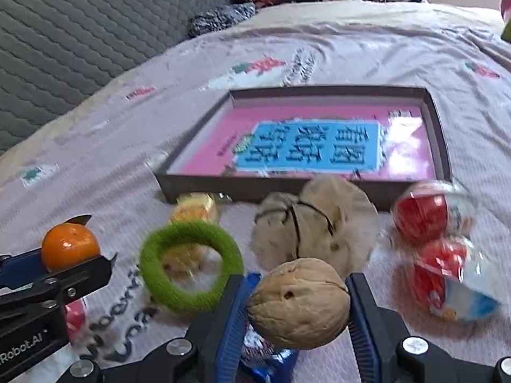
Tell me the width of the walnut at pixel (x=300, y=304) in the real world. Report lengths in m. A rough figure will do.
0.03 metres
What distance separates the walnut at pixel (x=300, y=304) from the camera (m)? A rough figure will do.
0.10 metres
